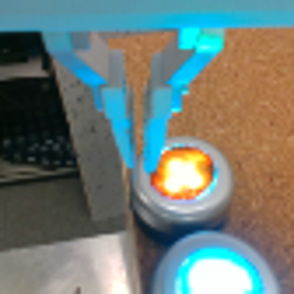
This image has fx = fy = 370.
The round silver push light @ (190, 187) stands 1.7 inches high.
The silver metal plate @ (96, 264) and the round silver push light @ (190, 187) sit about 20.4 inches from each other.
